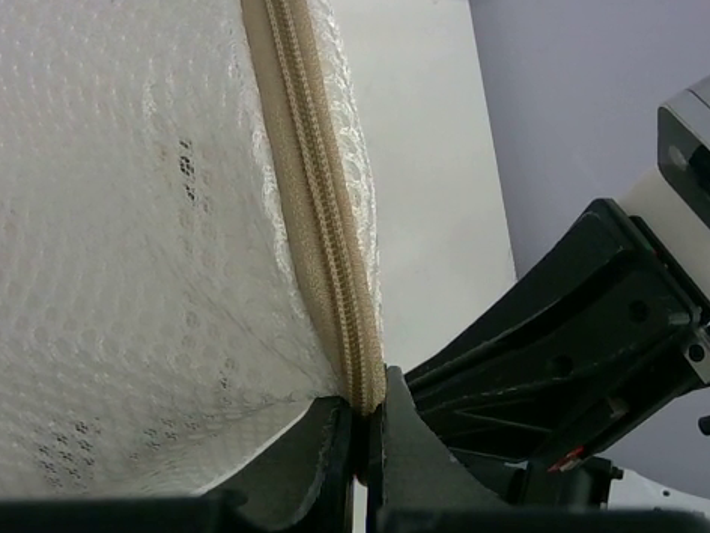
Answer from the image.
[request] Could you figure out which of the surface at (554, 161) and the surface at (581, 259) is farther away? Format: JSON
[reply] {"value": "surface at (554, 161)"}
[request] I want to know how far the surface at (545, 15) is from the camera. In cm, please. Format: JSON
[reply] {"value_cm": 65.8}
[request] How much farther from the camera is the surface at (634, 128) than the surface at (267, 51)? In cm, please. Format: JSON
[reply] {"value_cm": 52.3}
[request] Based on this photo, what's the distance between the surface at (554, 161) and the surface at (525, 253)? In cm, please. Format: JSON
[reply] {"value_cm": 12.6}
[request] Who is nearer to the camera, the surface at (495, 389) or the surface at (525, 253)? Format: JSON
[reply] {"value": "surface at (495, 389)"}
